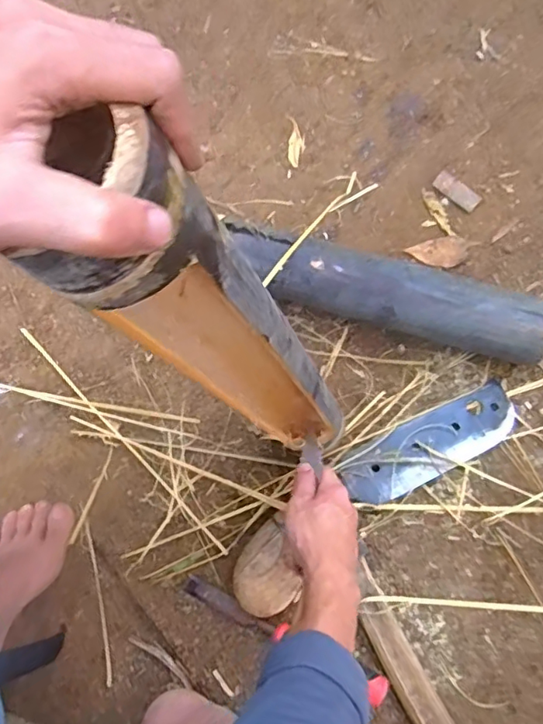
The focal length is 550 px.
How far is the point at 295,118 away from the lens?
78.2 centimetres

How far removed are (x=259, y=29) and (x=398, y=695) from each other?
894 mm

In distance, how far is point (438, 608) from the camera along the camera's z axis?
1.938 ft

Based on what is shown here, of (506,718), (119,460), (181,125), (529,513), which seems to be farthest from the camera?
(119,460)

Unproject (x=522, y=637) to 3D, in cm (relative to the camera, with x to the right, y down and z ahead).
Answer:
(26.0, 28.6, 57.1)

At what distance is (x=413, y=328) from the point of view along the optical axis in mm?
635

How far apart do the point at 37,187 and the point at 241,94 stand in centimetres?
70.8

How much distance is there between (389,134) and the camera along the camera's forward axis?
77.3 centimetres

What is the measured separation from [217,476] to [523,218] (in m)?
0.522

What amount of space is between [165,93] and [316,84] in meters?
0.668

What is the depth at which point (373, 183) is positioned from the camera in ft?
2.481

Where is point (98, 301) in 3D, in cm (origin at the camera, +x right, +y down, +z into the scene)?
(-7.4, -2.6, 23.7)

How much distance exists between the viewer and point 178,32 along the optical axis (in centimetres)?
83.0

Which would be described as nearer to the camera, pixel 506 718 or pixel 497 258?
pixel 506 718

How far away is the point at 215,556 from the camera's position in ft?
2.058

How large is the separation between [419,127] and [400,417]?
41.7 cm

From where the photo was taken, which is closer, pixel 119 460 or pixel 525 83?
pixel 119 460

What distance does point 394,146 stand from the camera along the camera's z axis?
768mm

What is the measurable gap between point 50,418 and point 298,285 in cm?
35.2

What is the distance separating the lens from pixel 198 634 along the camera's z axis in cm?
60.8

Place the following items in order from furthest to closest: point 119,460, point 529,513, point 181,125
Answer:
point 119,460 → point 529,513 → point 181,125

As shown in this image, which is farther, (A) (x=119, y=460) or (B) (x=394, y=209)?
(B) (x=394, y=209)

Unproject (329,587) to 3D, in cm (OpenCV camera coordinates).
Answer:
(4.7, 18.5, 45.1)
